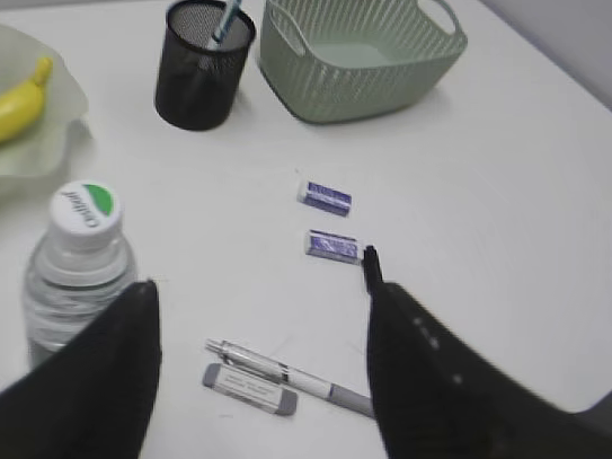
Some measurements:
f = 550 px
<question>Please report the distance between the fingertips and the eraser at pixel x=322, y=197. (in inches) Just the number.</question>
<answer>15.0</answer>
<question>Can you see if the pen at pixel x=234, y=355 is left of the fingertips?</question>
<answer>yes</answer>
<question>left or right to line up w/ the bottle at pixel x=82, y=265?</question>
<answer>left</answer>
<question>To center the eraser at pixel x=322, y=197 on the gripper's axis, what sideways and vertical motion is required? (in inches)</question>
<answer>right by 2.3; down by 4.9</answer>
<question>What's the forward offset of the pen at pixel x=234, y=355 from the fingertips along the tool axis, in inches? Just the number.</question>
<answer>8.6</answer>
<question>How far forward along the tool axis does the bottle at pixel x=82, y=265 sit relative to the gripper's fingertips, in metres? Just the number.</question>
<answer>0.124</answer>
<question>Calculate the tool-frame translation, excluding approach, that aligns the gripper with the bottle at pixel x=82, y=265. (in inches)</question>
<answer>left by 3.2; down by 2.2</answer>
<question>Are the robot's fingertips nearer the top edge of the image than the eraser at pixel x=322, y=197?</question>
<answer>no</answer>
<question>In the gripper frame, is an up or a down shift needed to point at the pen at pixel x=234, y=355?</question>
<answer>down</answer>
